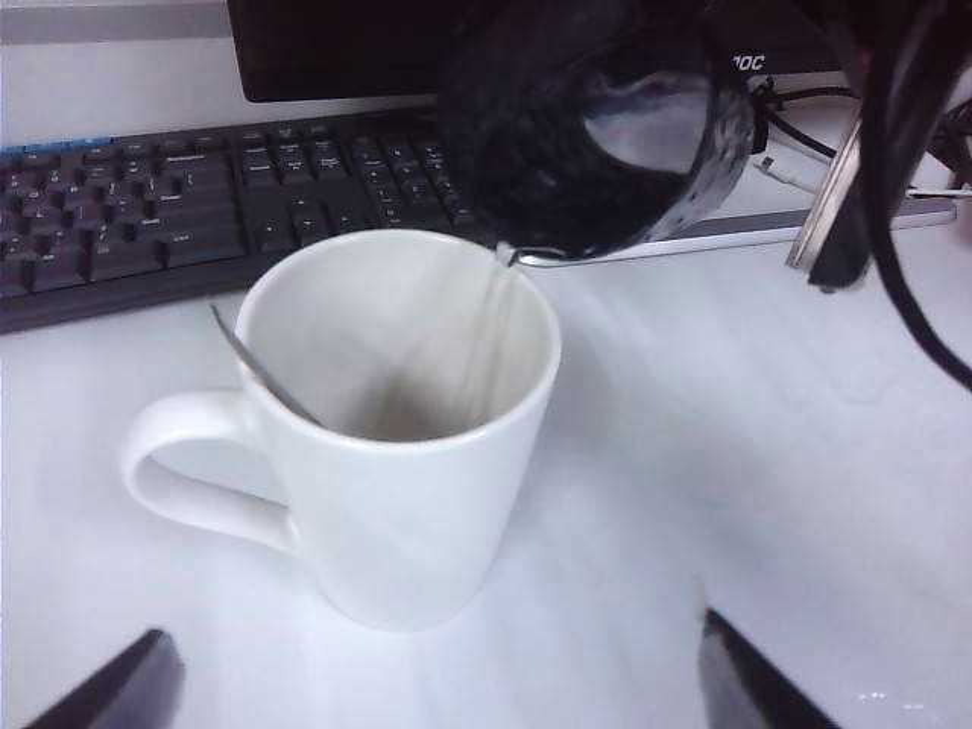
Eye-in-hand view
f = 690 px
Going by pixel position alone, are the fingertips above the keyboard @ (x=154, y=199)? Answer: No
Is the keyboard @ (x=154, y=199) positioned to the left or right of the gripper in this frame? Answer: Left
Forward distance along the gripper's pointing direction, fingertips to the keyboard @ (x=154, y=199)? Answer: 294 mm
